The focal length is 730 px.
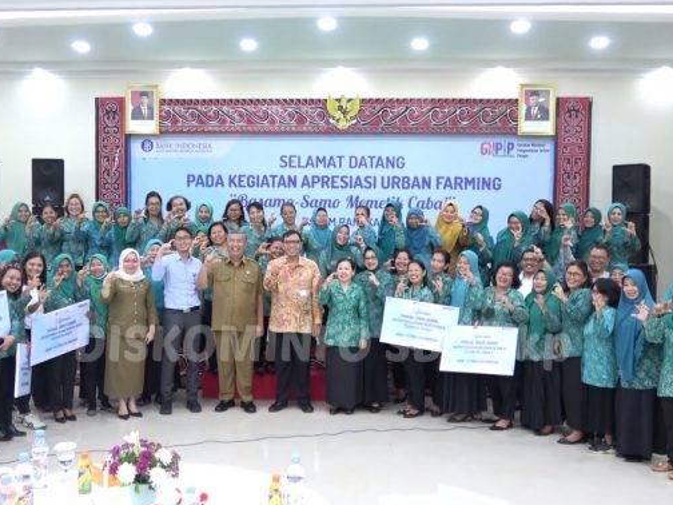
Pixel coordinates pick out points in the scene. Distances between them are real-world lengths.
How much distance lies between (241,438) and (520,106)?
529 cm

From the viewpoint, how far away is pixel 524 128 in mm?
8522

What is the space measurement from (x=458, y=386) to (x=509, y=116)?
3976 millimetres

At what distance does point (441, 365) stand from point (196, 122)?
469cm

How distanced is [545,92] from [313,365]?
440cm

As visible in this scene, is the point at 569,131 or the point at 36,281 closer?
the point at 36,281

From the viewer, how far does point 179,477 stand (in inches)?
119

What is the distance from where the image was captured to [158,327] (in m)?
5.97

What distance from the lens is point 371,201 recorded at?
28.6 ft

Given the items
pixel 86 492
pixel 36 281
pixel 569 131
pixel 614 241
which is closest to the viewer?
pixel 86 492

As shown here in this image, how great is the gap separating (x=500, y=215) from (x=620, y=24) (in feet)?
8.35

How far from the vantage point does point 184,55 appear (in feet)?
27.4

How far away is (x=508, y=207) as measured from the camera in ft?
28.4

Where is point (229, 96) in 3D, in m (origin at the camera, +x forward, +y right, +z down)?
(8.83, -1.31, -1.89)

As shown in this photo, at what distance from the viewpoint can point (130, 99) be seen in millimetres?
8722

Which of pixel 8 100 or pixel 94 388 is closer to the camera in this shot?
pixel 94 388

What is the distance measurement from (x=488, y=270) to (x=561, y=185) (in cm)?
233

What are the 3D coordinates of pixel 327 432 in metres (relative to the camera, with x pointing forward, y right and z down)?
(5.50, -0.07, 1.36)

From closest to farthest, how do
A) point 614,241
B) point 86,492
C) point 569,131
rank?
point 86,492 < point 614,241 < point 569,131

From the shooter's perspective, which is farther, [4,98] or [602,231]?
[4,98]

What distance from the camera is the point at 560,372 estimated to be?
5.38 metres

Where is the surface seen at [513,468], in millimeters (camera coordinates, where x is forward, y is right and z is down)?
(4770, 1160, 1414)

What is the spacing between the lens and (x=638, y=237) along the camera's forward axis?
807 centimetres
